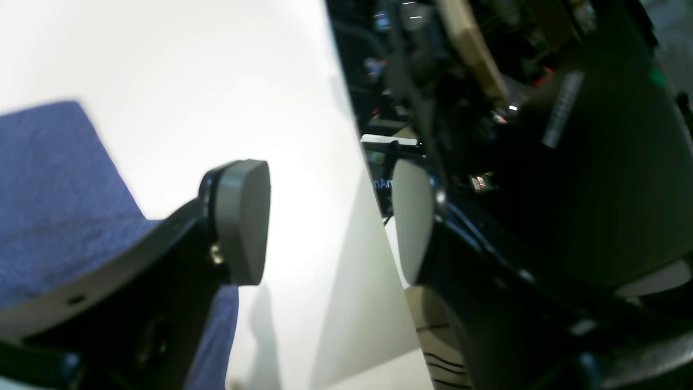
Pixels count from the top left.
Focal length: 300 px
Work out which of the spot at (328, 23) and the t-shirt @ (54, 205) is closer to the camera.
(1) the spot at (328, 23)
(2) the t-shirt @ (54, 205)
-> 2
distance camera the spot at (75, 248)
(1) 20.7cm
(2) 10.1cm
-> 1
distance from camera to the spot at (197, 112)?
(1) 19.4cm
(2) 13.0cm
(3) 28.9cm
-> 3
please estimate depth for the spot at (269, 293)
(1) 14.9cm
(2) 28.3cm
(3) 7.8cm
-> 2
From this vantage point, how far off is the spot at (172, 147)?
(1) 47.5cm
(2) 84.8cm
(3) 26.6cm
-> 3
